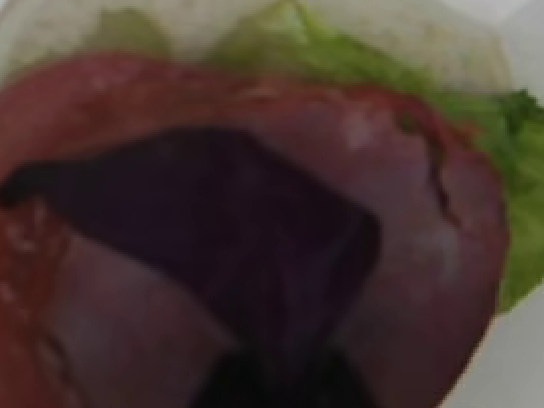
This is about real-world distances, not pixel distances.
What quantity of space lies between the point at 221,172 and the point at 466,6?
0.066 metres

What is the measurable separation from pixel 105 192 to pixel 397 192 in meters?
0.038

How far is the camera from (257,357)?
11.4 centimetres

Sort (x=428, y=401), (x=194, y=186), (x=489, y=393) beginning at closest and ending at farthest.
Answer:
(x=194, y=186) → (x=428, y=401) → (x=489, y=393)

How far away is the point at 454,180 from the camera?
12.8 centimetres

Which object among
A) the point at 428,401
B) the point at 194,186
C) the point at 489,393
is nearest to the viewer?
the point at 194,186

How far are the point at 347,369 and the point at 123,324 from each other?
0.105ft

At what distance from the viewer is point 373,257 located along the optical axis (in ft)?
0.405

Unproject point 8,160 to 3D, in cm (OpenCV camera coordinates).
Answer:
(-3.6, -0.6, 13.1)

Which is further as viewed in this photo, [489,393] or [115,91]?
[489,393]

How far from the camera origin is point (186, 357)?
0.129 meters

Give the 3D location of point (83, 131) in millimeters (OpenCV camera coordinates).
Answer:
(-25, -10, 127)

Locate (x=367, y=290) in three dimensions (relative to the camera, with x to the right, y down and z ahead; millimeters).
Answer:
(13, 12, 133)

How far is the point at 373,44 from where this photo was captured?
14.5 centimetres

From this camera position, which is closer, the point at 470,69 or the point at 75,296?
the point at 75,296

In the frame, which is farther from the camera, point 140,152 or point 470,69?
point 470,69

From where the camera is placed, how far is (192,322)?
5.00 inches

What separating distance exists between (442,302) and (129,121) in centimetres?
5.0

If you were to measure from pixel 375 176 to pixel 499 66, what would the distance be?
0.132ft

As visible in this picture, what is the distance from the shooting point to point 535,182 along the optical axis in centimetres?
15.2

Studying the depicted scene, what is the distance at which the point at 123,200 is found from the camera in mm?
122

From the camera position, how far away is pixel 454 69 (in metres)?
0.150
